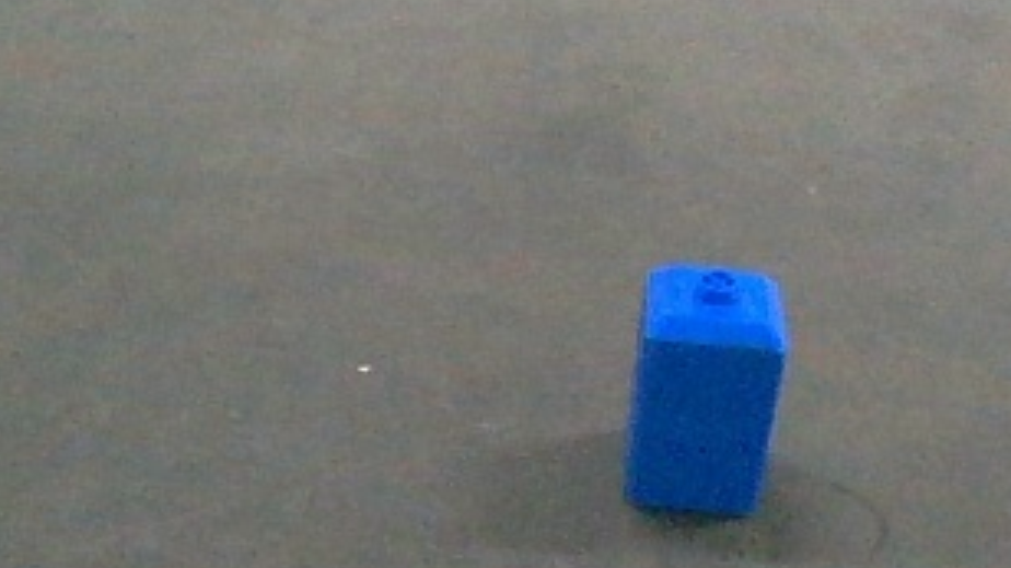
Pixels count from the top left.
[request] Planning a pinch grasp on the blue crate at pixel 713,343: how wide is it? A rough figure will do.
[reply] The width of the blue crate at pixel 713,343 is 2 inches.
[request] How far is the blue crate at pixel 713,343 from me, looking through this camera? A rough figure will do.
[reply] Looking through the camera, the blue crate at pixel 713,343 is about 16 inches away.
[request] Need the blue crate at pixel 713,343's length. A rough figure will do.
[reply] Lengthwise, the blue crate at pixel 713,343 comes in at around 3 inches.
